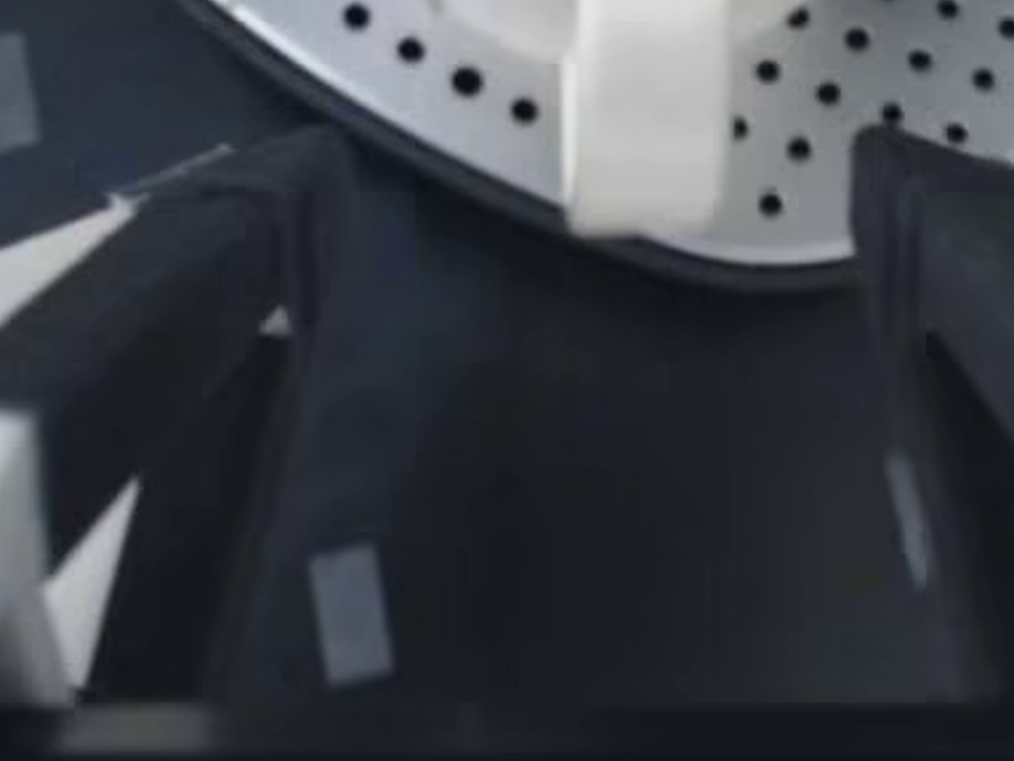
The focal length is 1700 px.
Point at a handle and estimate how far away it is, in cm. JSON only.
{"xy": [648, 83], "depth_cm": 16.2}
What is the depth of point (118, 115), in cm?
26.8
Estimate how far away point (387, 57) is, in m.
0.24
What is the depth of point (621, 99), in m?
0.16
